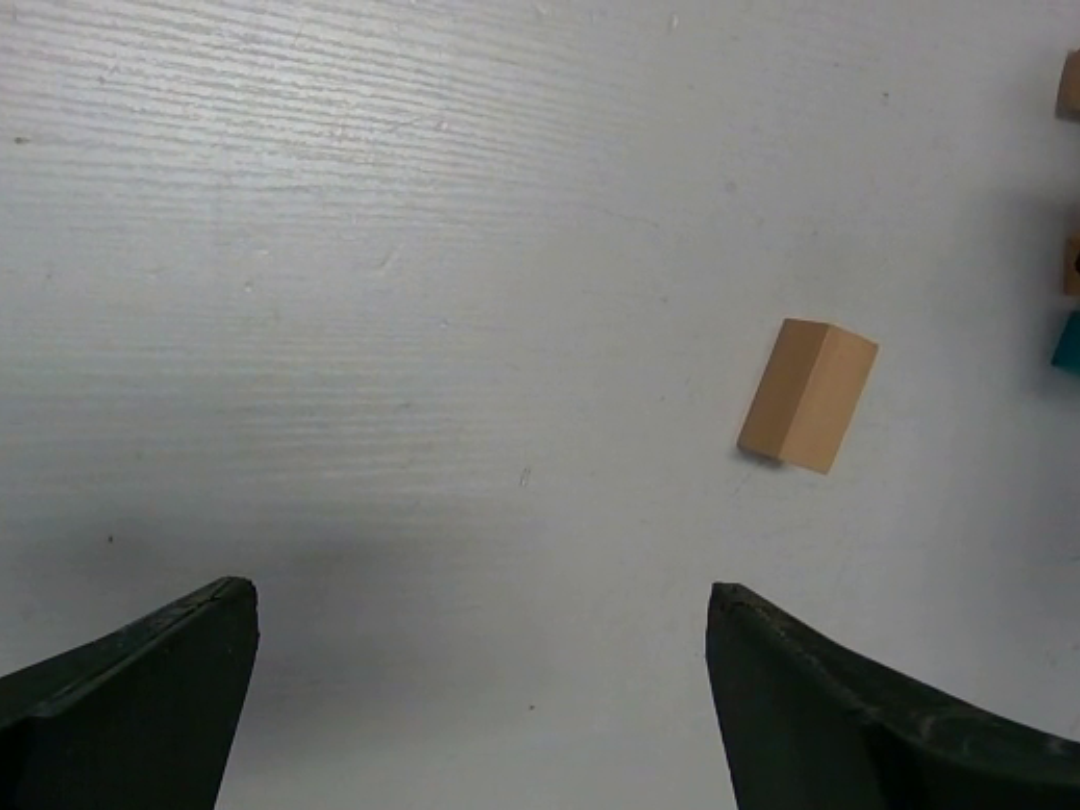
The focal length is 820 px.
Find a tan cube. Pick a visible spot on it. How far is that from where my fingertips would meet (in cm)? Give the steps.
Where the fingertips would meet: pixel (477, 599), depth ≈ 14.9 cm
Tan cube: pixel (820, 365), depth ≈ 28.3 cm
Ahead = object depth − fingertip depth = 28.3 − 14.9 = 13.4 cm
Right of the fingertips ≈ 11.5 cm
Down from the fingertips ≈ -6.6 cm
Total distance = √(ahead² + right² + down²) = √(13.4² + 11.5² + (-6.6)²) = 18.9 cm
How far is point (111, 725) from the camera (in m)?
0.097
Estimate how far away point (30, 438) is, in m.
0.227
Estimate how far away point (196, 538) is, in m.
0.251
